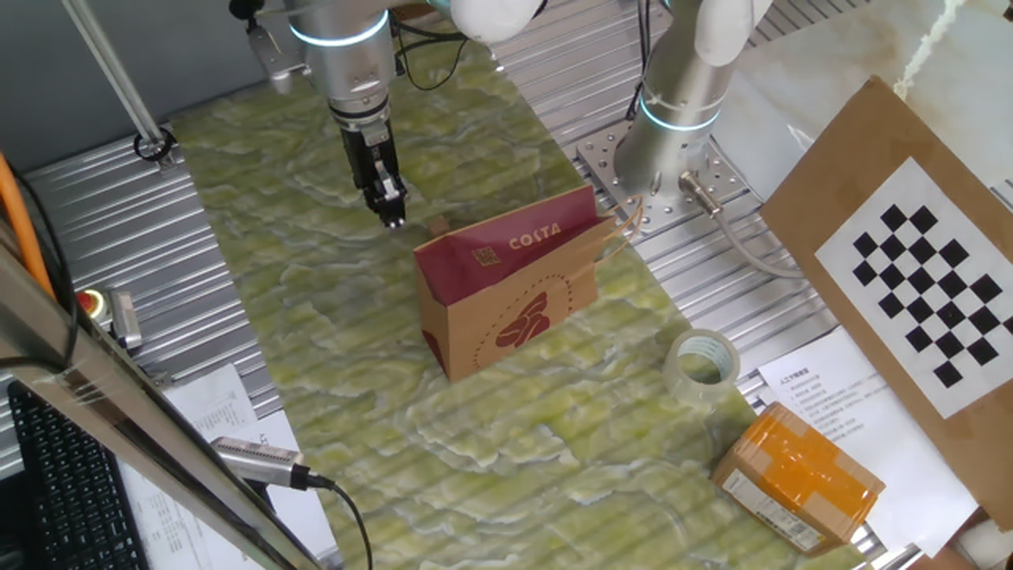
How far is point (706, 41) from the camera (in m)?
0.961
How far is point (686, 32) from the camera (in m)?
0.975
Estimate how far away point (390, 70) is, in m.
0.794
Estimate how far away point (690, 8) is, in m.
0.934
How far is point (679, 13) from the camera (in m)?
0.963
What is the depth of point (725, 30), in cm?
94.4
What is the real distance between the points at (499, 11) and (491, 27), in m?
0.016
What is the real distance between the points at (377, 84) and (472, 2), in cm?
17.7
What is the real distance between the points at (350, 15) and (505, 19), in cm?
15.4
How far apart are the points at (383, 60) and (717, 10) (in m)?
0.428
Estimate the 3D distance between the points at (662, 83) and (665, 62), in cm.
3.4
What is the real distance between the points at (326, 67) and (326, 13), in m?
0.066
